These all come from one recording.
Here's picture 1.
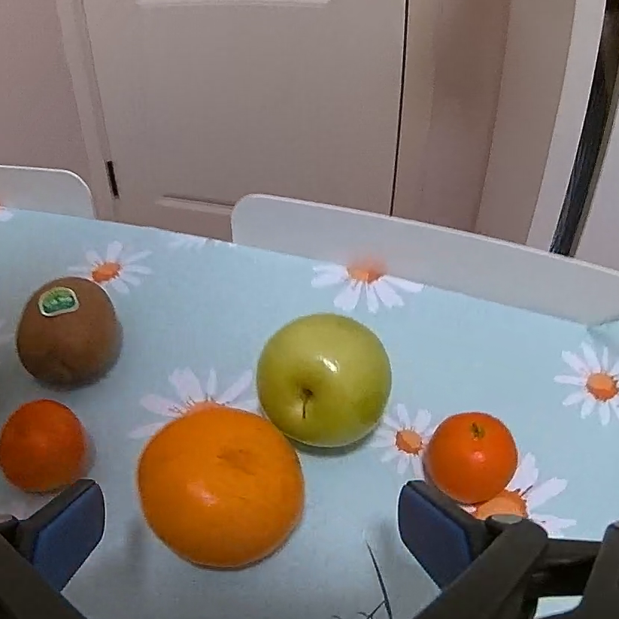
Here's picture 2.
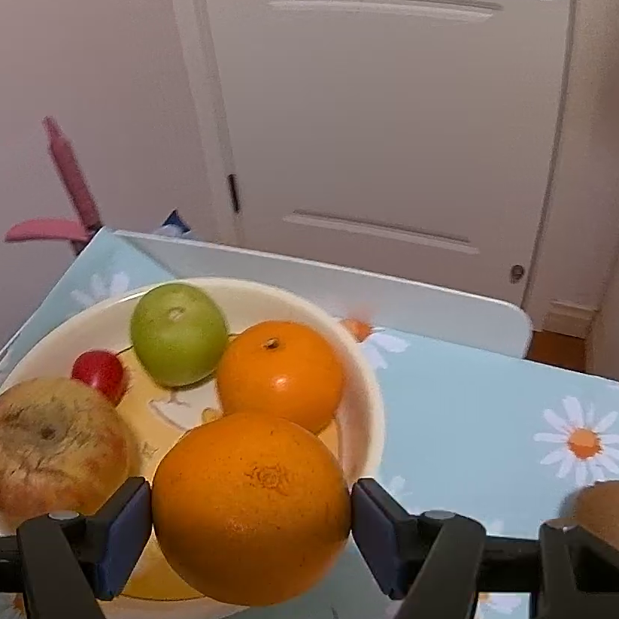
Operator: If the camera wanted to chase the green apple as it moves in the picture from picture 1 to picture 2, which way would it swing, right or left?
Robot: Left.
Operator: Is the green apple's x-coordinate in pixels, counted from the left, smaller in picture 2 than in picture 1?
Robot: Yes.
